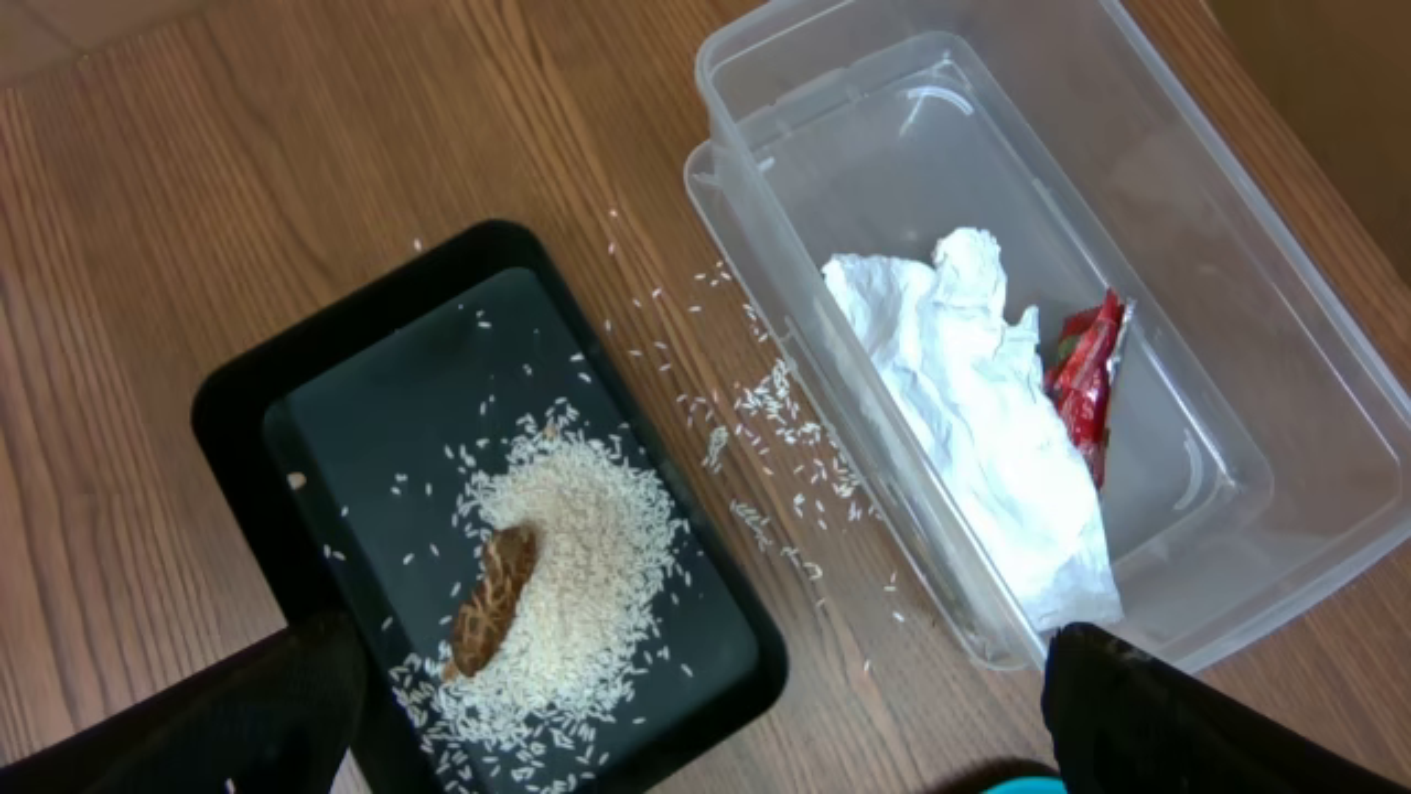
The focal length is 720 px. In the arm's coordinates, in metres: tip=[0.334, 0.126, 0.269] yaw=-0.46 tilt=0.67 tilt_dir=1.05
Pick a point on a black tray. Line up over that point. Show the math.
Black tray: at (340, 406)
Where the gripper would land: (678, 578)
Offset right in the image ≈ -0.180 m
Offset up in the image ≈ 0.087 m
Image right, in the arm's axes = (cos(yaw), sin(yaw)) = (cos(-0.46), sin(-0.46)) = (0.896, -0.444)
Image up, in the arm's axes = (-sin(yaw), cos(yaw)) = (0.444, 0.896)
Move = offset right * image right + offset up * image up = -0.180 * (0.896, -0.444) + 0.087 * (0.444, 0.896) = (-0.123, 0.158) m
New position = tip + move = (0.334, 0.126) + (-0.123, 0.158) = (0.211, 0.284) m
Length of the move = sqrt((-0.123)^2 + 0.158^2) = 0.200 m
Lined up already (within 0.02 m)? 0.200 >= 0.02, so no
